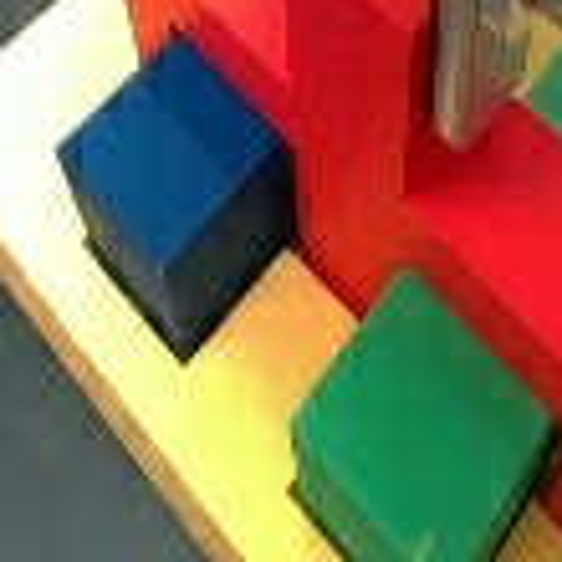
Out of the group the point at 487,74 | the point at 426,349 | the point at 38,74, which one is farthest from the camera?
the point at 38,74

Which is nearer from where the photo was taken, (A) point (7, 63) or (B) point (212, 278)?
(B) point (212, 278)

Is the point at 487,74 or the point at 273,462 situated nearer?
the point at 487,74

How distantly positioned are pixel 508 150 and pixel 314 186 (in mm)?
45

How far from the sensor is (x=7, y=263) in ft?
0.723

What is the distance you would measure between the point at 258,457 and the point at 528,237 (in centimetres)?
7.1

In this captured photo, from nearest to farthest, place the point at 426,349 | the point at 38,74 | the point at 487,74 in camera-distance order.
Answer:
1. the point at 487,74
2. the point at 426,349
3. the point at 38,74

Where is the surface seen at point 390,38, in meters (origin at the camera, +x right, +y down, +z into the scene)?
(0.017, -0.029, 0.122)

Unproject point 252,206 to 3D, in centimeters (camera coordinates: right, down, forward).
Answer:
(-0.6, -1.3, 17.9)

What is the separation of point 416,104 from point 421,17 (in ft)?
0.047

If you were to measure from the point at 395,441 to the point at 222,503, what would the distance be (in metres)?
0.046

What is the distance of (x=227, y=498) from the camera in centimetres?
17.4

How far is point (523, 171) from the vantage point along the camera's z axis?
0.144 m

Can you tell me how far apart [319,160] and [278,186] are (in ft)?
0.064

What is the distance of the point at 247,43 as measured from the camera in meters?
0.164

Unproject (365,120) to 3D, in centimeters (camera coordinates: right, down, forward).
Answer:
(1.5, -2.2, 14.1)

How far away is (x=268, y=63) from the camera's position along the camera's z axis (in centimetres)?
16.2

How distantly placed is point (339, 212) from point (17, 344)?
0.430 feet

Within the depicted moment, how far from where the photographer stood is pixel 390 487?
142 mm

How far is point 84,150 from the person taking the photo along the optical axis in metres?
0.179

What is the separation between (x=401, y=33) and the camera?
0.120 m

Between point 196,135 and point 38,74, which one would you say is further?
point 38,74

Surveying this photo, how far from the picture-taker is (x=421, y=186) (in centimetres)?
14.5
